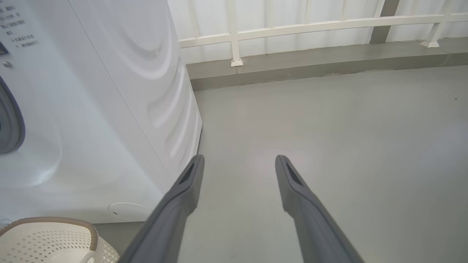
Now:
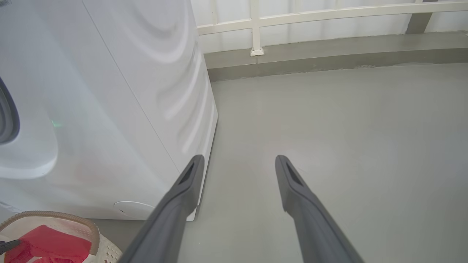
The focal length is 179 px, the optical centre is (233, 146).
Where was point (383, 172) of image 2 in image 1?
[348, 166]
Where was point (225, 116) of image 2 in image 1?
[209, 123]
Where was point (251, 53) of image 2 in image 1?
[231, 64]
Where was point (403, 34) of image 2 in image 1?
[368, 44]
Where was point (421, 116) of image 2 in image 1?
[381, 116]
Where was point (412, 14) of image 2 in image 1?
[374, 27]
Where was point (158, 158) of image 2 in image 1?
[149, 161]
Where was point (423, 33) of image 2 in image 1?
[385, 42]
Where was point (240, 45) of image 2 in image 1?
[221, 56]
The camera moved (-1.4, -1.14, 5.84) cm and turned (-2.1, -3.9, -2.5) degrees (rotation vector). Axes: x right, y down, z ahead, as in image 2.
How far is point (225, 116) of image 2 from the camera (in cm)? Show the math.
Same point in image 1: (209, 123)
Lens distortion: small
Without the rotation = (209, 123) rotated by (2.1, 3.9, 2.5) degrees = (222, 116)
Shift in x = 222 - 225 = -3 px, too small to triangulate
Depth by eye ≈ 78.6 cm
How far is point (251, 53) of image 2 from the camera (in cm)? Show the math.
Same point in image 1: (231, 64)
Lens distortion: small
Without the rotation = (231, 64) rotated by (2.1, 3.9, 2.5) degrees = (247, 56)
Shift in x = 247 - 251 = -4 px, too small to triangulate
Depth by eye ≈ 101.7 cm
